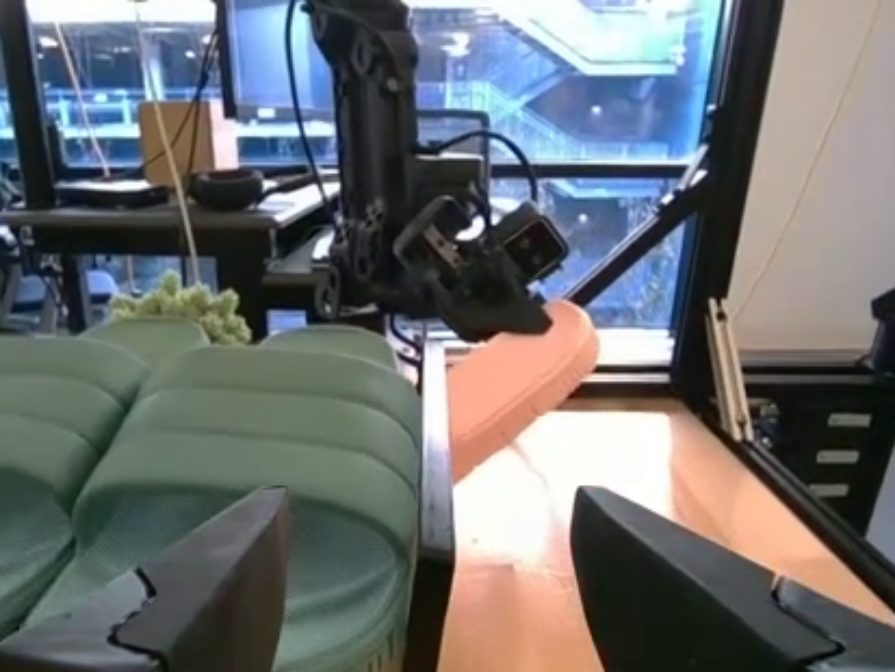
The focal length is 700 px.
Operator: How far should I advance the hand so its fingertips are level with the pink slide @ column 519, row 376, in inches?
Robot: Around 13.1 in to go.
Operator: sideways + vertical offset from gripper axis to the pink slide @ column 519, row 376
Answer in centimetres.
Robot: Go 8.3 cm right and 8.5 cm down.
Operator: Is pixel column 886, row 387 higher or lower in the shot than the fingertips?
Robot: Pixel column 886, row 387 is higher in the shot.
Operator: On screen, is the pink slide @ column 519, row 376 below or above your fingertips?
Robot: In the frame, the pink slide @ column 519, row 376 is above the fingertips.
